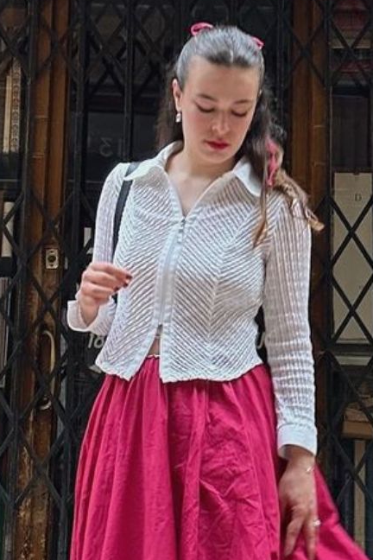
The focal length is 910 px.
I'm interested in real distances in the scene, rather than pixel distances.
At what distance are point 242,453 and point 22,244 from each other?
191cm

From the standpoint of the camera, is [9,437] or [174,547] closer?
[174,547]

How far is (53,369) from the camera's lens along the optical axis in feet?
11.4

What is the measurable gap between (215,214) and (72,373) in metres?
1.55

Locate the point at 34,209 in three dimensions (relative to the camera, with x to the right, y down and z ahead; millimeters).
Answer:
(-597, -269, 3674)

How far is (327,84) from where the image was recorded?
3.81 m

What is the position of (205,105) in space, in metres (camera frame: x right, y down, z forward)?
(0.04, -0.36, 2.00)

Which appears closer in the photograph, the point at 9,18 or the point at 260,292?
the point at 260,292

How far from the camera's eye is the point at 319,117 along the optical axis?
3.86 meters

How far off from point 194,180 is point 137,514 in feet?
2.50

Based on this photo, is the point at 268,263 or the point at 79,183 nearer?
the point at 268,263

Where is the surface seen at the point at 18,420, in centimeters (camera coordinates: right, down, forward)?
(-64, 53, 341)

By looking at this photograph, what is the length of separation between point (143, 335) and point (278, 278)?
33cm

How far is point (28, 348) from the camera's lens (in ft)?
11.5

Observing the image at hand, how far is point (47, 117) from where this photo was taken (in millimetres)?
3820

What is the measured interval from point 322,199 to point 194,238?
1783 mm

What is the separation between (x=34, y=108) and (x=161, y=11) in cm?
66

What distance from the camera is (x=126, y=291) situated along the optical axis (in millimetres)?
2055

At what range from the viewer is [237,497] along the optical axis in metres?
1.84

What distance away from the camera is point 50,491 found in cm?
332

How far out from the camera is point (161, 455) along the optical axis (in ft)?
6.24
